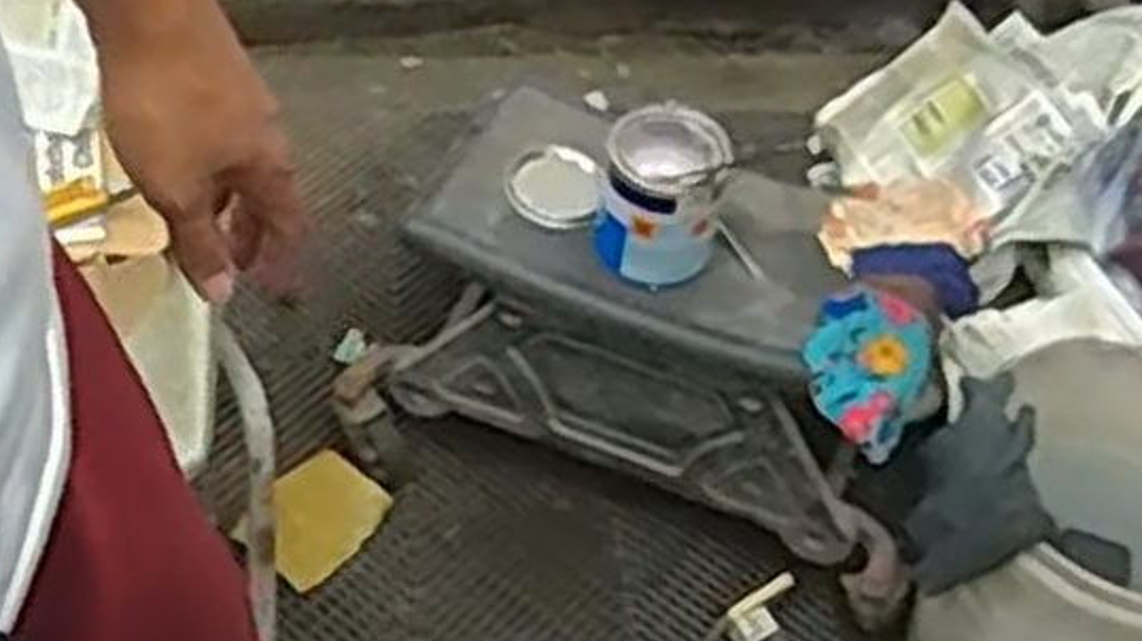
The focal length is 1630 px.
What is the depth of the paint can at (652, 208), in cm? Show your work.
Opposite edges: (679, 103), (639, 286)
True size ≈ 16.3 cm
Apparent size = √((679 − 639)² + (286 − 103)²) = 187 px
Depth = focal length × true size / apparent size = 1630 × 16.3 / 187 = 142.1 cm
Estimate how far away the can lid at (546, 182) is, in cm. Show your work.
Opposite edges: (503, 188), (600, 187)
True size ≈ 8.8 cm
Apparent size = √((600 − 503)² + (188 − 187)²) = 97 px
Depth = focal length × true size / apparent size = 1630 × 8.8 / 97 = 147.9 cm
